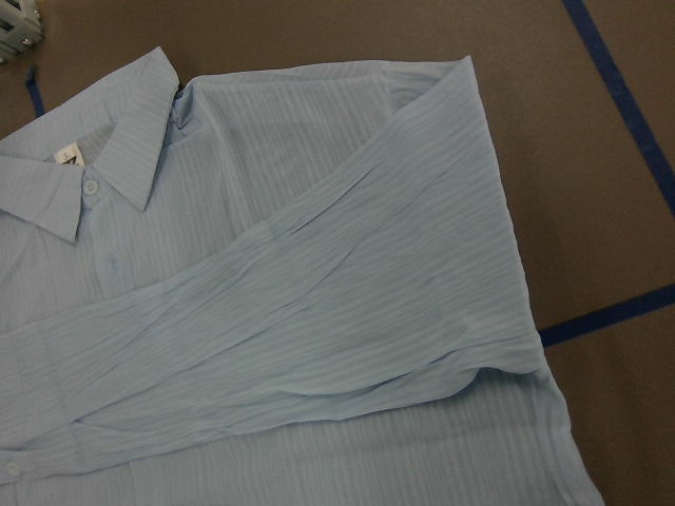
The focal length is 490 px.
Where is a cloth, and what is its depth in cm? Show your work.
Position in the image: (360, 289)
Opposite edges: (297, 421), (305, 67)
Apparent size = √((305 - 297)² + (421 - 67)²) = 354 px
Actual size ≈ 24.3 cm
Distance from the camera = focal length × actual size / apparent size = 490 × 24.3 / 354 = 33.6 cm
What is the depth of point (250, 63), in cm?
36.2
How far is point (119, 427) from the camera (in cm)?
35.4
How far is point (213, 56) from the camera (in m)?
0.373
